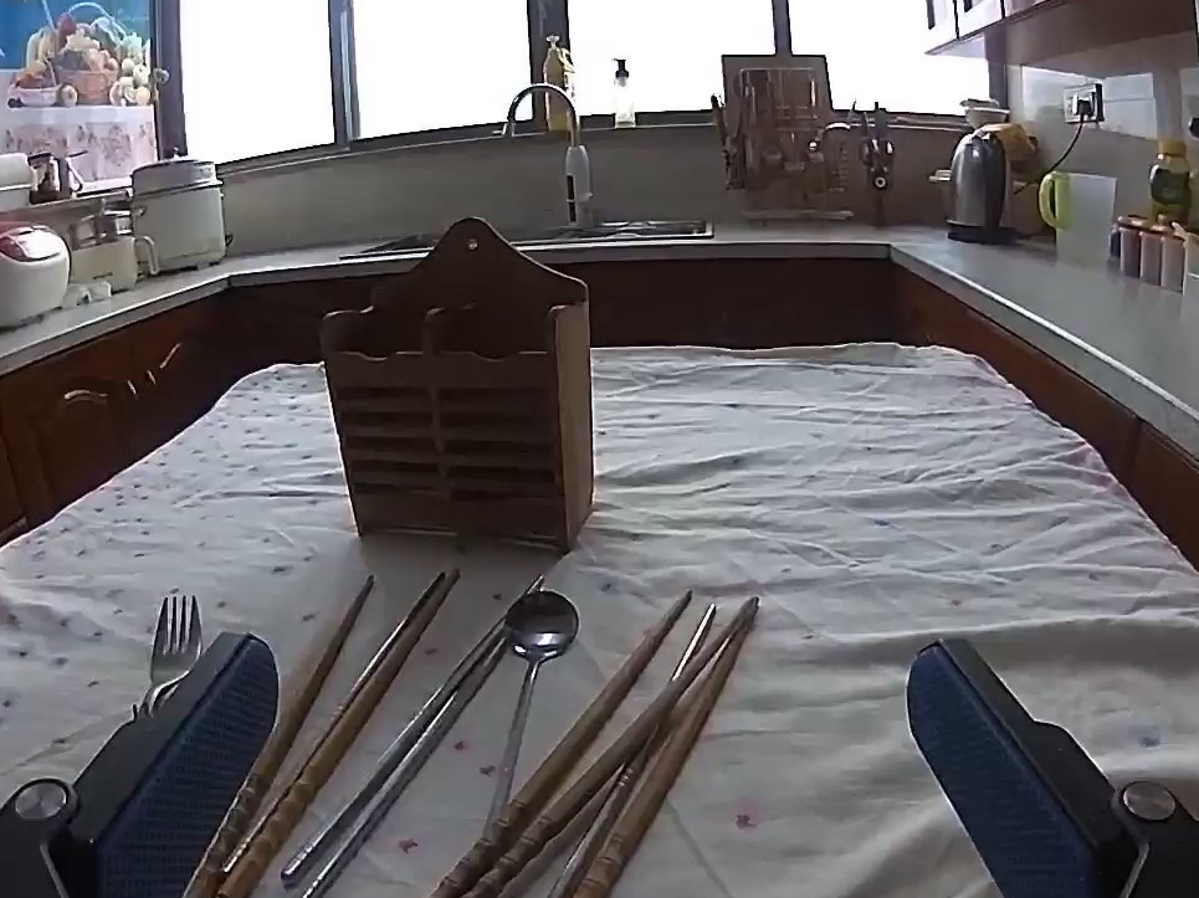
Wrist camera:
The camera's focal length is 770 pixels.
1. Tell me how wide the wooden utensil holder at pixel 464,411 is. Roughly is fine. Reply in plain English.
My estimate is 16 cm.
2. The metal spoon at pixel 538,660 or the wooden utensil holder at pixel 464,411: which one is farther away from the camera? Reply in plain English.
The wooden utensil holder is the farther one.
